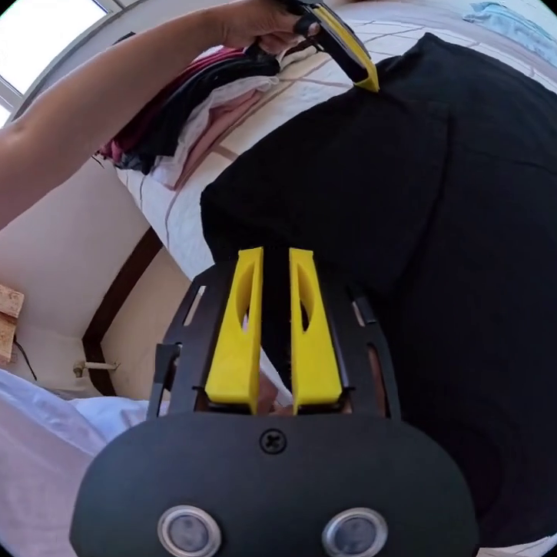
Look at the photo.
1. From where this photo was taken, how far away is point x=114, y=328?
146.5cm
2. From where this photo was taken, how far away is point x=306, y=156?
19.4cm
3. From where this photo was taken, how far away is point x=193, y=120?
25.9cm
4. From where this photo was taken, how far away is point x=392, y=279?
13.9cm
5. From where this photo was taken, how far away is point x=124, y=336?
138.2cm
6. From where this photo was taken, how far away is point x=220, y=394?
6.0cm
